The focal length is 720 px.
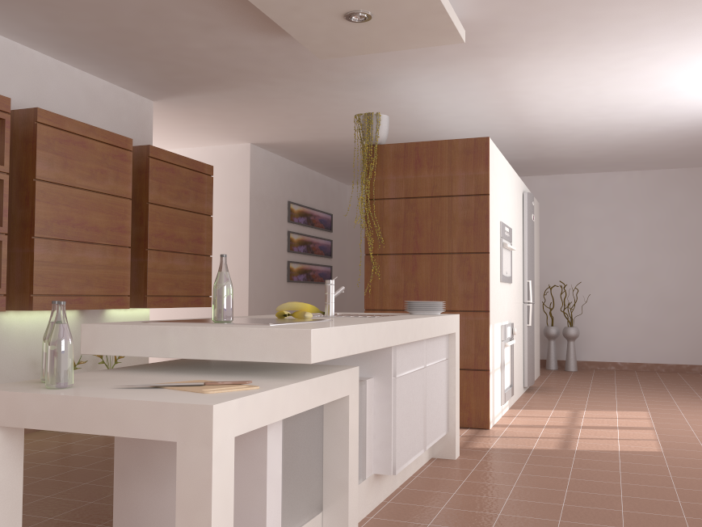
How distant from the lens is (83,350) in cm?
233

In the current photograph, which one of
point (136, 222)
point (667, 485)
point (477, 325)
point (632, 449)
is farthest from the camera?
point (136, 222)

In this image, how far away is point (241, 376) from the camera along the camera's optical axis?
2.21m

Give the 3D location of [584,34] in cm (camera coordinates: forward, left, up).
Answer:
(438, -142, 139)

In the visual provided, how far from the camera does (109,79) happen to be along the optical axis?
5.33 meters

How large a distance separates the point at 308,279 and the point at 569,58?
482 centimetres

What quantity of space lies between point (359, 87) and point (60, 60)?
84.4 inches

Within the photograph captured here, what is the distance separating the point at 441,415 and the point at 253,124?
151 inches

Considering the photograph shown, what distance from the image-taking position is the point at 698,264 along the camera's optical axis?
8.74 metres

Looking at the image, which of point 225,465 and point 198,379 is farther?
point 198,379

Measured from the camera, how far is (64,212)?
4.41 m

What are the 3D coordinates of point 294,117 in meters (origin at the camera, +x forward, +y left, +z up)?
(6.43, 0.51, 1.31)

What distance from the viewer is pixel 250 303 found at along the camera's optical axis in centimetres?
749

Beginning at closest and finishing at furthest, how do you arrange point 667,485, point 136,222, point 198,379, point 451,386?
point 198,379 → point 667,485 → point 451,386 → point 136,222

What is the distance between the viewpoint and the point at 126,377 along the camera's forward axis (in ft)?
7.03

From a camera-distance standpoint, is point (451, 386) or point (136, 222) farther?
point (136, 222)

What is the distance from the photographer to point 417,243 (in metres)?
5.08

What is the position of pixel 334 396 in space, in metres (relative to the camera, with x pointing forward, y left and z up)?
(2.32, 0.06, -0.43)

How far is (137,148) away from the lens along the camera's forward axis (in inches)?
208

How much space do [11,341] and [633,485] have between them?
3.69 m

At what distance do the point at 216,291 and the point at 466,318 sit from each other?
9.30 feet

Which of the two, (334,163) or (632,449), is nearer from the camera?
(632,449)

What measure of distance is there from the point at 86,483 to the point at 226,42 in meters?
2.75
